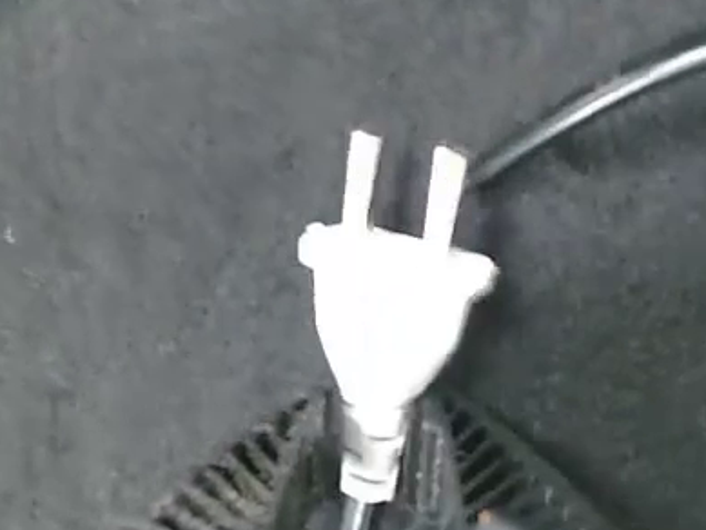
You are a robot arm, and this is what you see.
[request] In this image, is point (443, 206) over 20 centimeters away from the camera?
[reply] nope
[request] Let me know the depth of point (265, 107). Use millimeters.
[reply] approx. 114 millimeters
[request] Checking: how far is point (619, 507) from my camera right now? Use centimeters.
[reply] approx. 11.2 centimeters
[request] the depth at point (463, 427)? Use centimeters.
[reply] approx. 10.9 centimeters
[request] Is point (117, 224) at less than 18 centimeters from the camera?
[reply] yep
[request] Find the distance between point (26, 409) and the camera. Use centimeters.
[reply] approx. 13.4 centimeters
